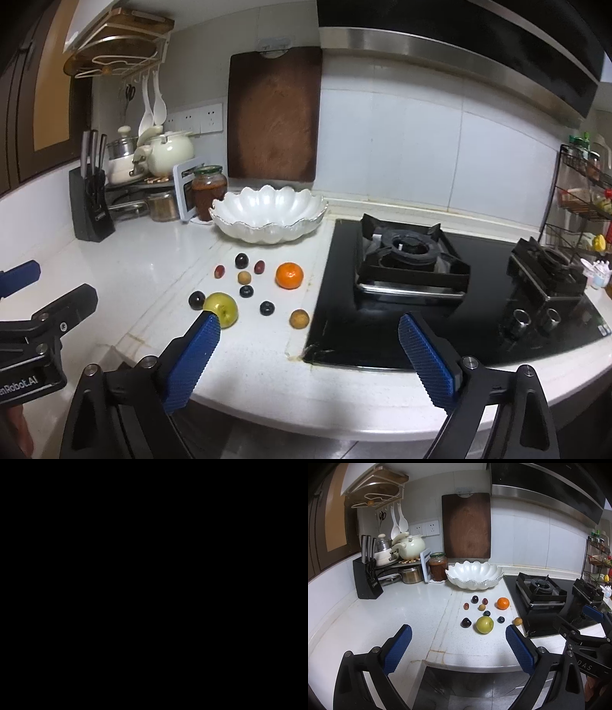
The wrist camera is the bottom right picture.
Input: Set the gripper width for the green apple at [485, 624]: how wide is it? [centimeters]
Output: 4.6 cm
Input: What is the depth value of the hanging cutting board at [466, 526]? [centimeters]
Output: 56.0 cm
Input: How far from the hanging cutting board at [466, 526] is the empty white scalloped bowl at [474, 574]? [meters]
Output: 0.278 m
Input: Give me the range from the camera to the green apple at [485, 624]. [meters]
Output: 0.287 m
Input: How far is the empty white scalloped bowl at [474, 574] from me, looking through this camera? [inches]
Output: 25.4 in
